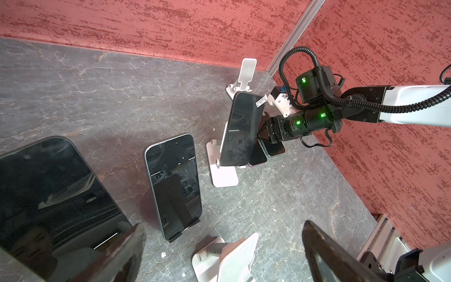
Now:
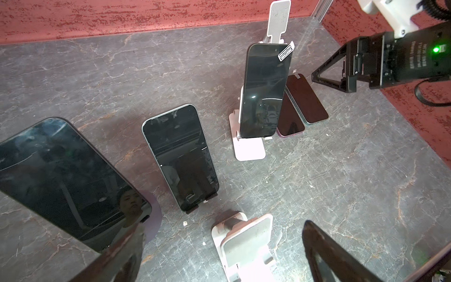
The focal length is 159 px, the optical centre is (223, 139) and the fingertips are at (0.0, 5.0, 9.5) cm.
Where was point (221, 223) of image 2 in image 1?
[202, 250]
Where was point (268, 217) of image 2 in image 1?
[256, 236]
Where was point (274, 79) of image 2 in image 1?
[251, 119]
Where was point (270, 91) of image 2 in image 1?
[247, 128]
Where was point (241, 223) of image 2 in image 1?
[231, 244]
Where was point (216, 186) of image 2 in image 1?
[199, 212]
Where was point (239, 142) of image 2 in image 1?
[218, 169]
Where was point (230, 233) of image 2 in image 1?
[225, 254]
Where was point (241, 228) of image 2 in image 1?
[236, 247]
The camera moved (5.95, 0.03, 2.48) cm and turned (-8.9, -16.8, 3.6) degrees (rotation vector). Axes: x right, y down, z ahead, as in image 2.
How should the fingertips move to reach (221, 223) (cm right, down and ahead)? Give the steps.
In image 1: (202, 250)
Lens distortion: small
Without the rotation = (202, 250) rotated by (8.9, 16.8, -3.6) degrees = (255, 217)
Parallax in x = 255 - 221 = 34 px
Pixels from centre = 255 - 223 = 32 px
Depth = (focal length × move right - pixels from centre × move ahead) / parallax = (159 × 5.95 - 32 × 2.48) / 34 = (946.05 - 79.36) / 34 = 866.69 / 34 = 25.5 cm
Right of the camera ≈ -0.3 cm
Down from the camera ≈ 12.7 cm
Offset = (right, down, depth) - fingertips = (-0.3, 12.7, 25.5) - (0.0, 5.0, 9.5) = (-0.3, 7.7, 16.0) cm
Between the fingers? no
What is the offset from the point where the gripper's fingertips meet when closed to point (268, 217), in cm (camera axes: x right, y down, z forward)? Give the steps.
In image 1: (256, 236)
Lens distortion: small
Without the rotation = (256, 236) rotated by (8.9, 16.8, -3.6) degrees = (310, 210)
Parallax in x = 310 - 268 = 42 px
Pixels from centre = 310 - 223 = 87 px
Depth = (focal length × move right - pixels from centre × move ahead) / parallax = (159 × 5.95 - 87 × 2.48) / 42 = (946.05 - 215.76) / 42 = 730.29 / 42 = 17.4 cm
Right of the camera ≈ 4.9 cm
Down from the camera ≈ 8.1 cm
Offset = (right, down, depth) - fingertips = (4.9, 8.1, 17.4) - (0.0, 5.0, 9.5) = (4.9, 3.1, 7.9) cm
Between the fingers? no
